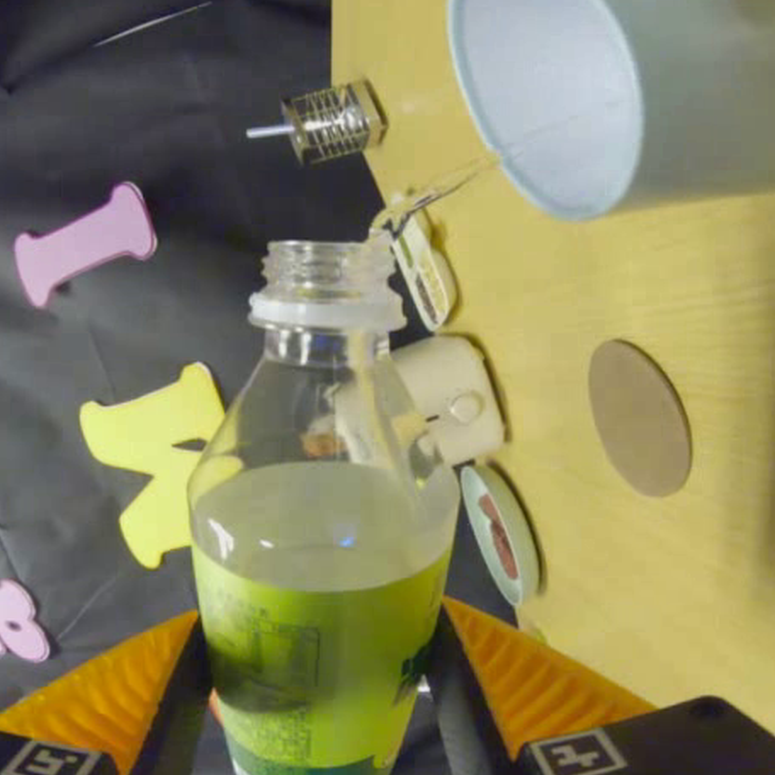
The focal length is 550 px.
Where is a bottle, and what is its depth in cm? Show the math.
Position in the image: (325, 486)
Edges: (192, 535), (456, 514)
Size in pixels = √((456 − 192)² + (535 − 514)²) = 265 px
Real size ≈ 5.5 cm
Distance = focal length × real size ÷ size in pixels = 550 × 5.5 ÷ 265 = 11.4 cm
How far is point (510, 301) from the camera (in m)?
0.41
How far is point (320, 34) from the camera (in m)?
0.77
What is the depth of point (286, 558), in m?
0.10
